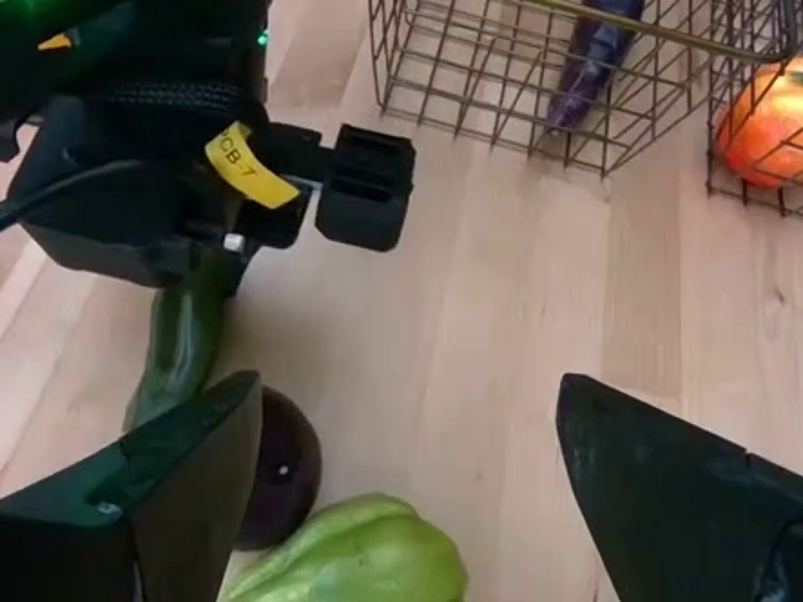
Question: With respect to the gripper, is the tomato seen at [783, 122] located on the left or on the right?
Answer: Right.

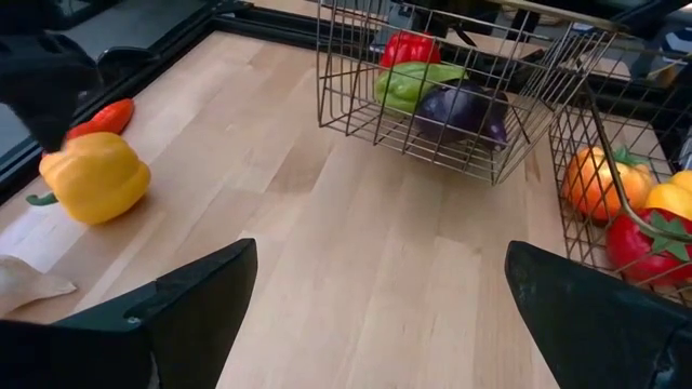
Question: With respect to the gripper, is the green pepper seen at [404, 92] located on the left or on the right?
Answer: Right.

